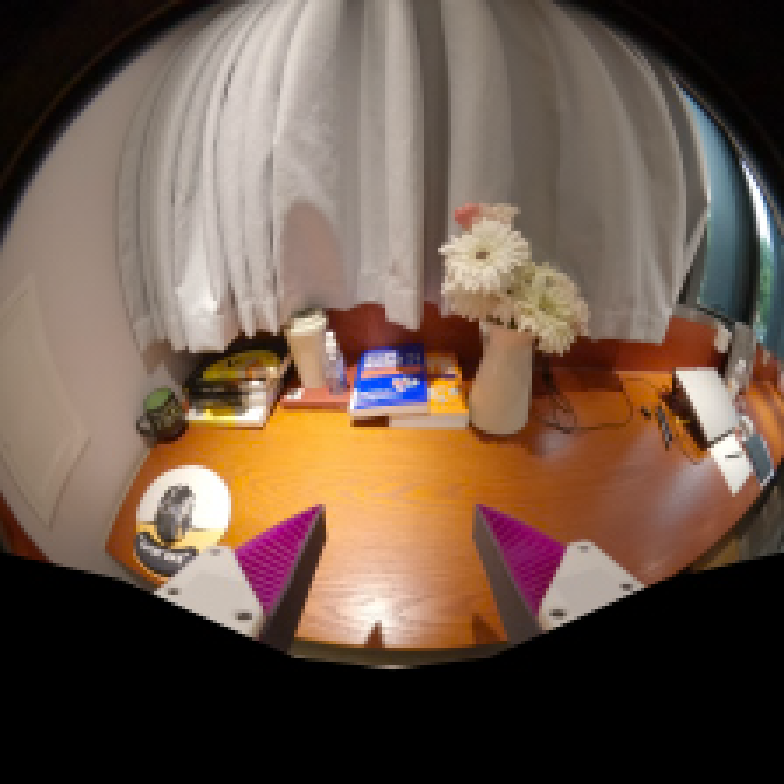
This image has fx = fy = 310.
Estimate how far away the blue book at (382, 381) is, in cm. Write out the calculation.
Real size ≈ 14.1 cm
Edges: (356, 383), (426, 378)
Size in pixels = √((426 − 356)² + (383 − 378)²) = 70 px
Distance from the camera = focal length × real size / size in pixels = 310 × 14.1 / 70 = 62.4 cm
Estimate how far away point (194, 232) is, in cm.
38.9
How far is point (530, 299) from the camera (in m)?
0.372
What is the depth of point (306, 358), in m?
0.603
